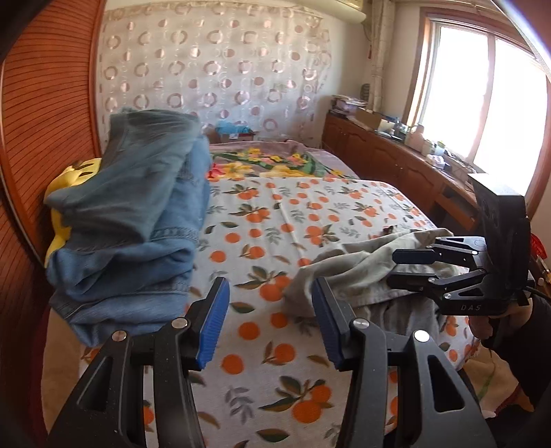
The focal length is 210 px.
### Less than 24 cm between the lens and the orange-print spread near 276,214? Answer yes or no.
no

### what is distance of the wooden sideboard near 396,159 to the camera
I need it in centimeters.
141.0

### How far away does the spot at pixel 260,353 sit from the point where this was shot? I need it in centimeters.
18.1

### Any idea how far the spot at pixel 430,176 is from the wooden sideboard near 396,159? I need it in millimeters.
352

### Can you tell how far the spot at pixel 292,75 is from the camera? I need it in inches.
66.3

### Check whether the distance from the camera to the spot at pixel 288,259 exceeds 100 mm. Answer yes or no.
yes

